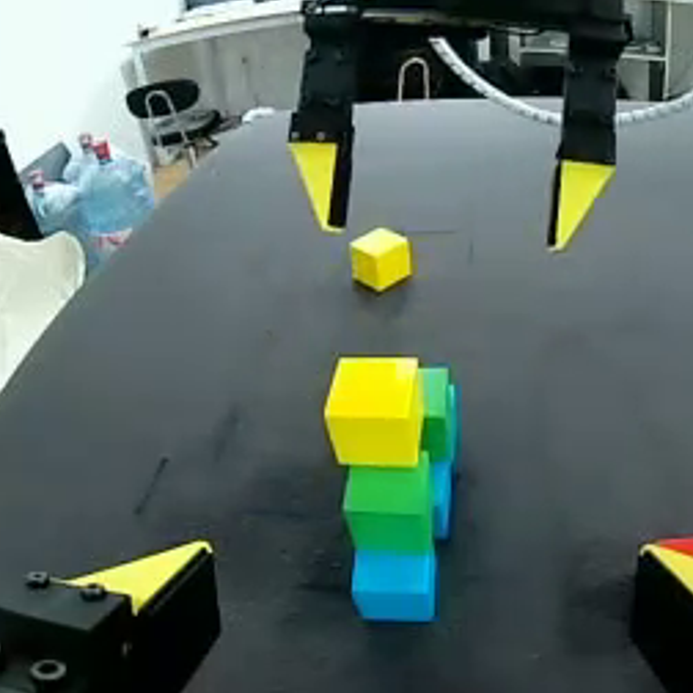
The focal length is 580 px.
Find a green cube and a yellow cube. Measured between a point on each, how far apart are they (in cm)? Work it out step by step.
Green cube: at (386, 501), depth ≈ 20.7 cm
Yellow cube: at (375, 391), depth ≈ 21.0 cm
Offset across the image ≈ 4.1 cm
Depth offset = 21.0 − 20.7 = 0.3 cm
Distance = √(offset across the image² + depth offset²) = √(4.1² + 0.3²) = 4.1 cm
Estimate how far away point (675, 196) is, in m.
0.494
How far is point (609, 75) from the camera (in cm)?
20.4
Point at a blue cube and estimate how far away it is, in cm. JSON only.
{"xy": [391, 584], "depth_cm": 21.0}
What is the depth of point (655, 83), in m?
2.476
